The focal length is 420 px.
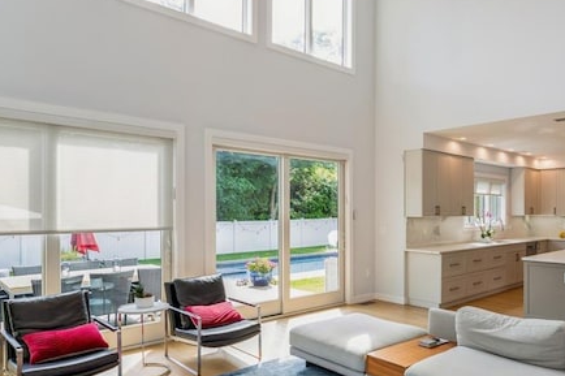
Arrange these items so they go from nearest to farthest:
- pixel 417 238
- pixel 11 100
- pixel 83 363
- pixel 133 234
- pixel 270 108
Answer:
1. pixel 83 363
2. pixel 11 100
3. pixel 133 234
4. pixel 270 108
5. pixel 417 238

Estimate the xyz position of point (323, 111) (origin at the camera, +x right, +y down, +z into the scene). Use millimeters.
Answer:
(641, -1149, 6397)

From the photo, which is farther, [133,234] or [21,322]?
[133,234]

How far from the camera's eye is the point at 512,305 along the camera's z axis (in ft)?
20.5

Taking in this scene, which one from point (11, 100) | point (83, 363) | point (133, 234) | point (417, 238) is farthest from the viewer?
point (417, 238)

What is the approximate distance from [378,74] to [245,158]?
9.85 ft

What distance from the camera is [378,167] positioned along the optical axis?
7.04 metres

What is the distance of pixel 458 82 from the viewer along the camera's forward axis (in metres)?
5.92

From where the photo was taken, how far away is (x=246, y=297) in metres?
5.58

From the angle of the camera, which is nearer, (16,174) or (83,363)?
(83,363)

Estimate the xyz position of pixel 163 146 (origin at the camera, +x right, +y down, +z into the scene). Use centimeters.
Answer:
(-132, -46, 494)

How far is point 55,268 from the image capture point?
14.0 feet

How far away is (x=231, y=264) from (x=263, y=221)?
733 mm

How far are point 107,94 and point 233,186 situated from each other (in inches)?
69.3

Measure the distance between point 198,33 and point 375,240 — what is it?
4139 mm

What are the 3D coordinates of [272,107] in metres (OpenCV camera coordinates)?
(-0.11, -1.08, 5.81)

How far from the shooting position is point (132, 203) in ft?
15.3

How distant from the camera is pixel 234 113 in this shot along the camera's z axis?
5.45 meters

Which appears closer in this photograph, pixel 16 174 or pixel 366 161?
pixel 16 174

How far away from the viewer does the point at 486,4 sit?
5.67 metres

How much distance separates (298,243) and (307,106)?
2019mm

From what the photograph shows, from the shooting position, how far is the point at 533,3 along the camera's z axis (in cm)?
516

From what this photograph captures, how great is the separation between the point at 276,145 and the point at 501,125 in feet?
10.4
